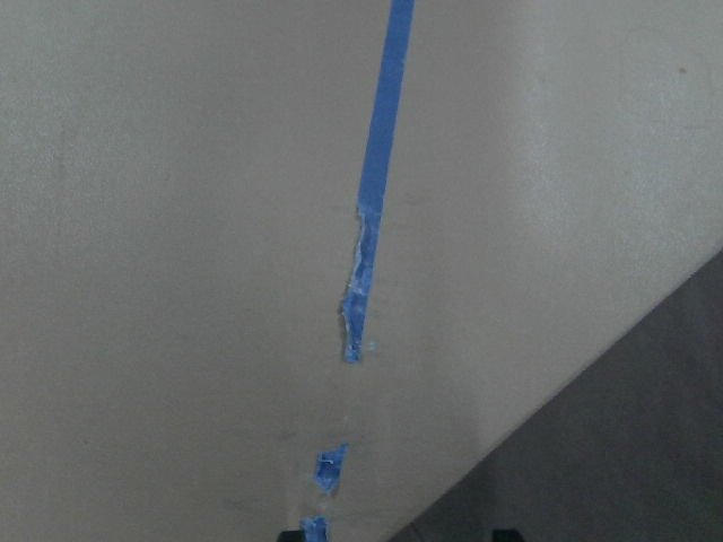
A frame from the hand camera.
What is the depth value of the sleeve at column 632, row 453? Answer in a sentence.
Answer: Along the camera's viewing axis, the sleeve at column 632, row 453 is 0.174 m out.
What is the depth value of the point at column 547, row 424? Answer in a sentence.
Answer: Along the camera's viewing axis, the point at column 547, row 424 is 0.177 m out.
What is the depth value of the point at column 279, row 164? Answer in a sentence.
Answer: Along the camera's viewing axis, the point at column 279, row 164 is 0.209 m out.
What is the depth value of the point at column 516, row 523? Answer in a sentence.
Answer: Along the camera's viewing axis, the point at column 516, row 523 is 0.168 m out.
